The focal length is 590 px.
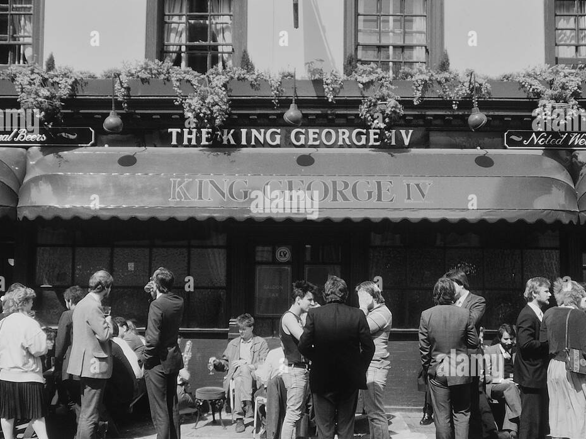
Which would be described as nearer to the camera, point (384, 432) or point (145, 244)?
point (384, 432)

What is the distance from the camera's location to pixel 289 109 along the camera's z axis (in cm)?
930

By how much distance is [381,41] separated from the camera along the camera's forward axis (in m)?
10.1

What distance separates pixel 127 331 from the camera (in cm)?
860

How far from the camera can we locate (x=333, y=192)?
885 cm

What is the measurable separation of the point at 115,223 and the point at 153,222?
65 centimetres

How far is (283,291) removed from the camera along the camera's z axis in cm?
991

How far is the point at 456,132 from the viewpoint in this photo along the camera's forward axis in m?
9.73

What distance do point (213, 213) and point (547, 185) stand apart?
4954 mm

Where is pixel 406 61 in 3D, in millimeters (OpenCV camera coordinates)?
(1898, -2642, 10000)

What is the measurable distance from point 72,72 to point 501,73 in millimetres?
6975

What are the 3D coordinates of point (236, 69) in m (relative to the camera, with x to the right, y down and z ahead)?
(-0.92, -2.43, 9.60)

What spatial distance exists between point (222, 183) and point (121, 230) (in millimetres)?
2250

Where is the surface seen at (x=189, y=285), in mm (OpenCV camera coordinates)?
(-1728, 1101, 9838)

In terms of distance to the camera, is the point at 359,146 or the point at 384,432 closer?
the point at 384,432

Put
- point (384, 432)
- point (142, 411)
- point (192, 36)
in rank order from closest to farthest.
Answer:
point (384, 432) < point (142, 411) < point (192, 36)

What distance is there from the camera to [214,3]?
1020 centimetres

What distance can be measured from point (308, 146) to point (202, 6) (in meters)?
3.10

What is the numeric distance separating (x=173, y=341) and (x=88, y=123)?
4.78 meters

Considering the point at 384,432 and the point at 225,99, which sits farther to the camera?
the point at 225,99

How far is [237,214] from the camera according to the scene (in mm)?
8711

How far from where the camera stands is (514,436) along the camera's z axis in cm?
761

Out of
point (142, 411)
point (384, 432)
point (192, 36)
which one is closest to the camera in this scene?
point (384, 432)
